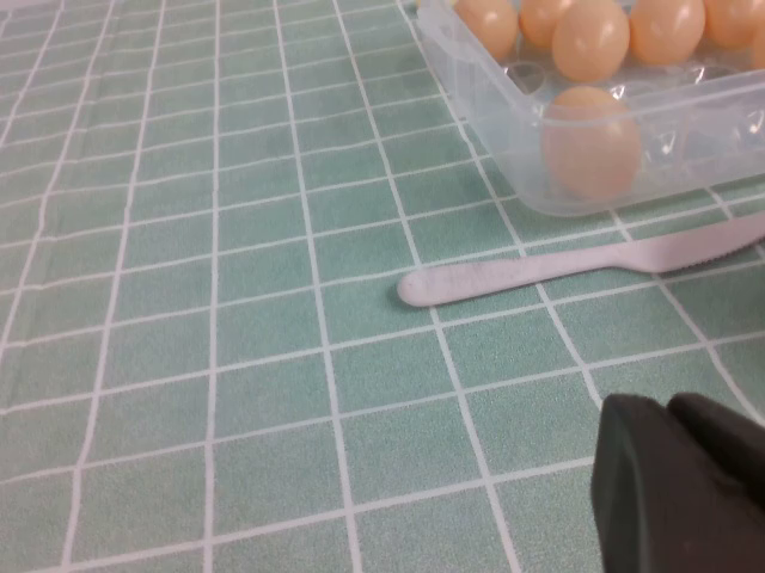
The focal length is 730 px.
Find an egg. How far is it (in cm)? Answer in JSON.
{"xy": [593, 160], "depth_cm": 30.5}
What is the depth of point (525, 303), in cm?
30.5
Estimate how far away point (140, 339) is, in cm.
32.0
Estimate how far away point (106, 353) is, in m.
0.316
